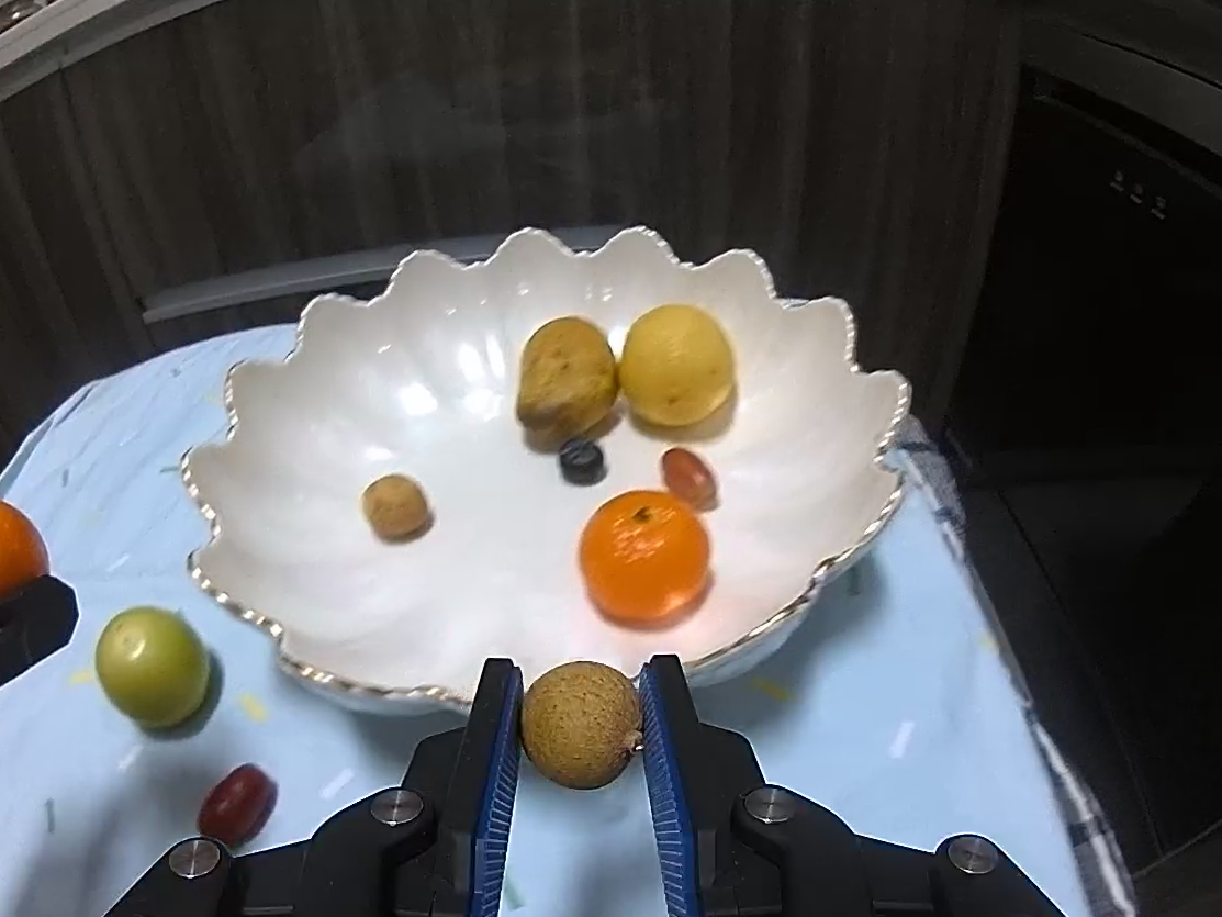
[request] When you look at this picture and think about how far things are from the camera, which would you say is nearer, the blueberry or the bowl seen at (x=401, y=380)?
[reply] blueberry
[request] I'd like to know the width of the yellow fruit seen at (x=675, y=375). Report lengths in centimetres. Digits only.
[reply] 5
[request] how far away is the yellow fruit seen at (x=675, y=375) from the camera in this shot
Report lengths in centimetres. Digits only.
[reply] 29
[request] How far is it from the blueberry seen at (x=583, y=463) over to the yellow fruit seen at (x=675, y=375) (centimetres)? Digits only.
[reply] 6
